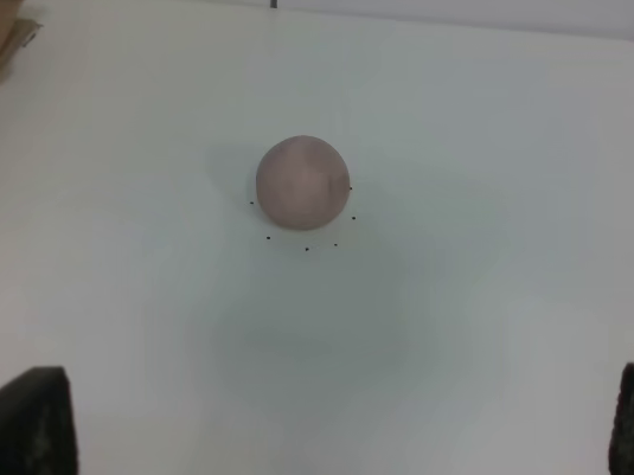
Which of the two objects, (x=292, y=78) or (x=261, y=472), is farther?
(x=292, y=78)

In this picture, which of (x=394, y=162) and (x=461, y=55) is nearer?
(x=394, y=162)

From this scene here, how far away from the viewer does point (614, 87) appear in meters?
0.651

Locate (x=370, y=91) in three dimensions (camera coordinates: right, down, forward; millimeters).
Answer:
(47, -128, 630)

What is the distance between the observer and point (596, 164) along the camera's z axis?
1.895ft

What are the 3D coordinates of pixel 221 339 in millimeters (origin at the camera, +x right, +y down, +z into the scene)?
(-60, 64, 451)

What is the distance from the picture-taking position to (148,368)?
43.5 cm

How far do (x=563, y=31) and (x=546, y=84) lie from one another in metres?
0.109

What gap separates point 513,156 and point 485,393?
222 millimetres

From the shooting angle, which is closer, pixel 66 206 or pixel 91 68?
pixel 66 206

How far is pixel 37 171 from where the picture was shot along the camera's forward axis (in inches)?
21.46

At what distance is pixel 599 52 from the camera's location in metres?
0.691

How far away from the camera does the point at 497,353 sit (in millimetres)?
453

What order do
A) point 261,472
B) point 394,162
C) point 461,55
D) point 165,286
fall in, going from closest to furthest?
point 261,472 < point 165,286 < point 394,162 < point 461,55

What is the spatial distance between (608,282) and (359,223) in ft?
0.574

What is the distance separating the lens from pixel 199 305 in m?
0.468

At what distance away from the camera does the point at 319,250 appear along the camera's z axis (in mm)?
503

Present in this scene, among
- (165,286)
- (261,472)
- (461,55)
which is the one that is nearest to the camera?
(261,472)

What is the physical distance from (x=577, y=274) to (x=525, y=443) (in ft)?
0.459

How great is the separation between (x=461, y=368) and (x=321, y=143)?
179mm

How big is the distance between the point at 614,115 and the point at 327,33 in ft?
0.887

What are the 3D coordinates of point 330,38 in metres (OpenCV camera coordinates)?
(0.012, -0.189, 0.686)

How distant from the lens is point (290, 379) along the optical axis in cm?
43.4
